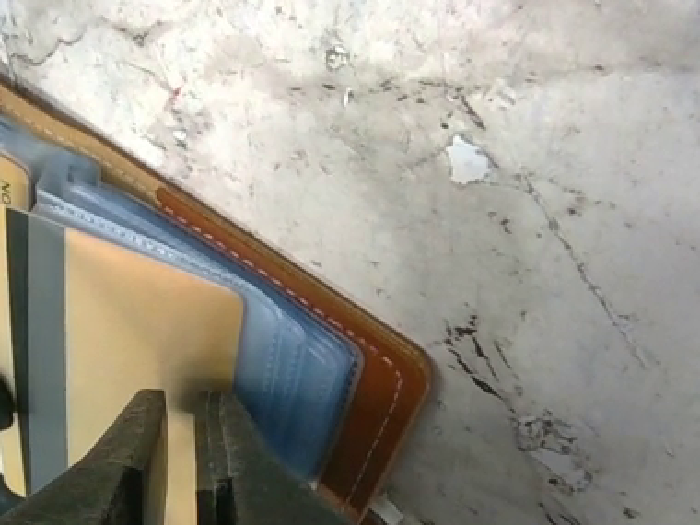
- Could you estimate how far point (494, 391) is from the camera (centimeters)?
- 11.9 cm, roughly.
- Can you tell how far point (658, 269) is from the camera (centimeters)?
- Looks like 9.9 cm.
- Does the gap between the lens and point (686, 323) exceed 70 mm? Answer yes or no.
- yes
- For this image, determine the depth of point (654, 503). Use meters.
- Estimated at 0.111 m.
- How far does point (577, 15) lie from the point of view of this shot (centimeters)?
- Point (577, 15) sits about 9.3 cm away.
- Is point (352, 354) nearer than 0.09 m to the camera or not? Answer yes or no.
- no
